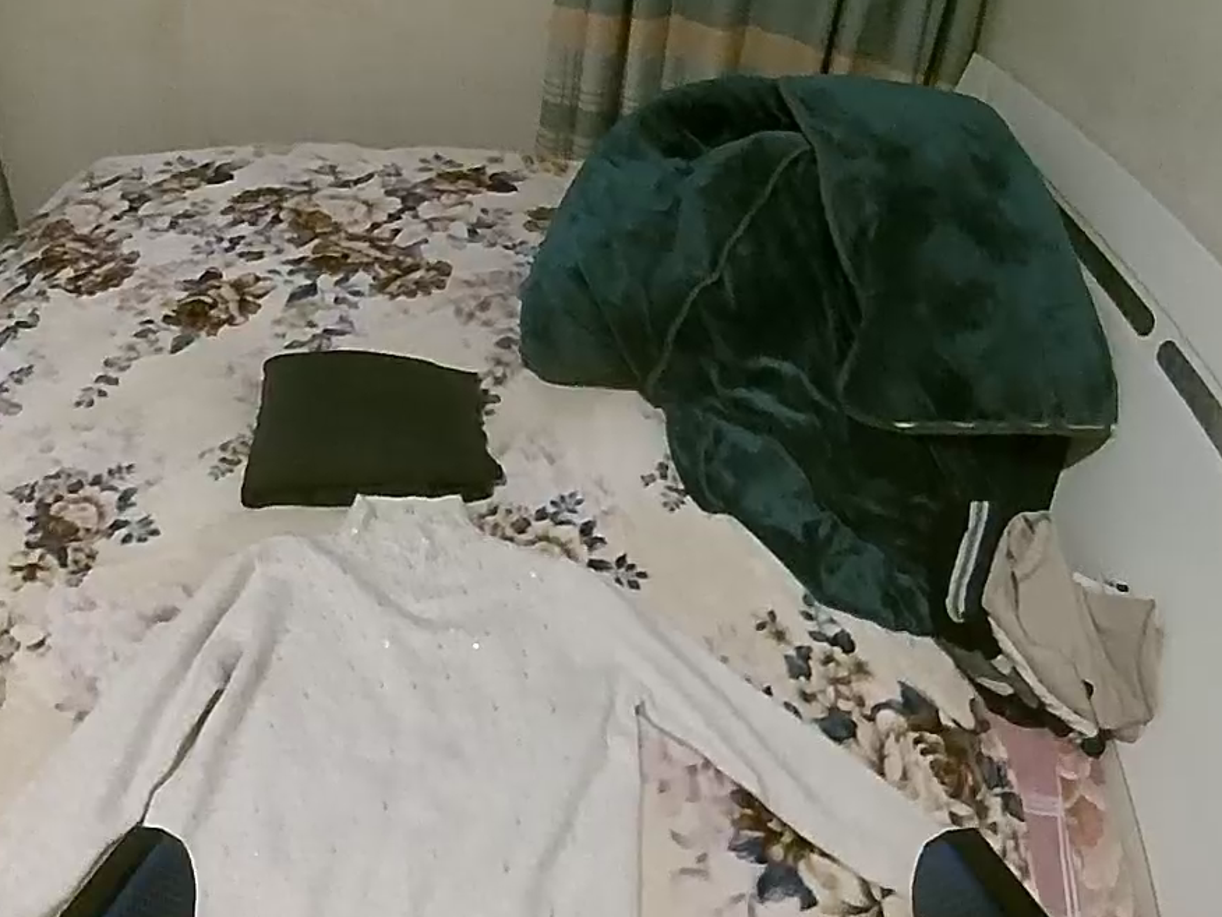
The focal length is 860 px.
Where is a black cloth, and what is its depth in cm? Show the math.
Location: (348, 422)
Endpoints: (256, 429), (482, 426)
Apparent size = √((482 - 256)² + (429 - 426)²) = 226 px
Real size ≈ 29.6 cm
Depth = focal length · real size / apparent size = 860 · 29.6 / 226 = 112.6 cm
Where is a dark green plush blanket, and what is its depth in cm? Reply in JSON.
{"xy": [843, 291], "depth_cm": 111.2}
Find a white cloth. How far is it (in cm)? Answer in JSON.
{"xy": [387, 725], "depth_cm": 82.5}
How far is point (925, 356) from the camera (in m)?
1.03
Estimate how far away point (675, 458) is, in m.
1.12
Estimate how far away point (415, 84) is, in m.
1.77
